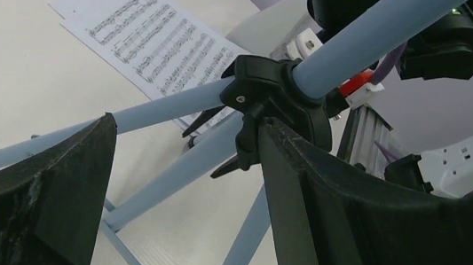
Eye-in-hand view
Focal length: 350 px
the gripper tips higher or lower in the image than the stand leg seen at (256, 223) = higher
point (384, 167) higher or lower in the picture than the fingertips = lower
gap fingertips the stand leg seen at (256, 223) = 82 mm
